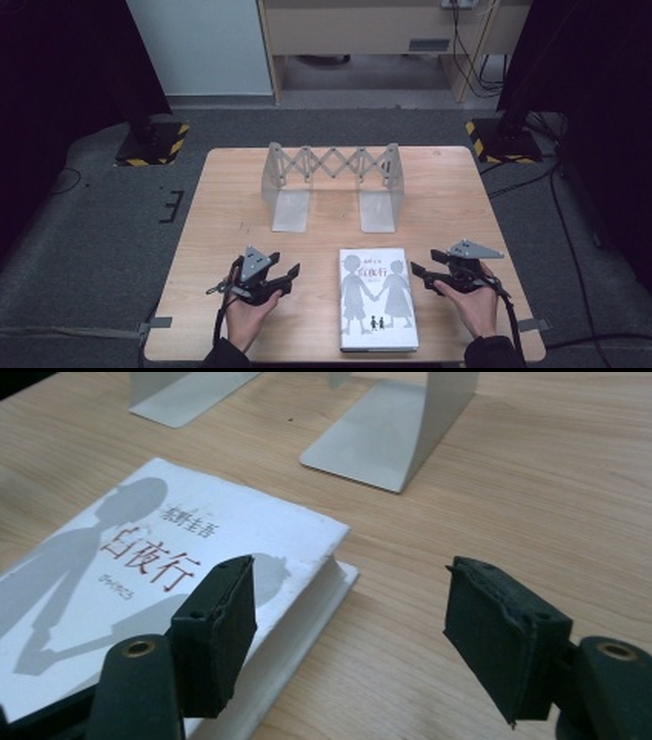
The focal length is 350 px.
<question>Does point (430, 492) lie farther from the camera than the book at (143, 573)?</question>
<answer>yes</answer>
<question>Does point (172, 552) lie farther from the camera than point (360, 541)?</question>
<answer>no</answer>
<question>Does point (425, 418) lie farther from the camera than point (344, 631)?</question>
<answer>yes</answer>
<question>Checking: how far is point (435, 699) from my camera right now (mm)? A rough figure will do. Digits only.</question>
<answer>144</answer>
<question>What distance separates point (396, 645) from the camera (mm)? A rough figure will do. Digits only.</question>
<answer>161</answer>
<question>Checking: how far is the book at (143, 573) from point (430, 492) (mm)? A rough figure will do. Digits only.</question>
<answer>168</answer>
